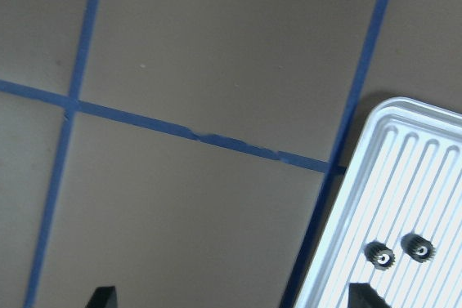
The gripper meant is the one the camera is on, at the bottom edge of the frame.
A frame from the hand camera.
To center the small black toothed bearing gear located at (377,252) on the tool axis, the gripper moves 14.8 centimeters right and 5.1 centimeters down.
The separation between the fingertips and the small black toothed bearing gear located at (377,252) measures 24.2 centimeters.
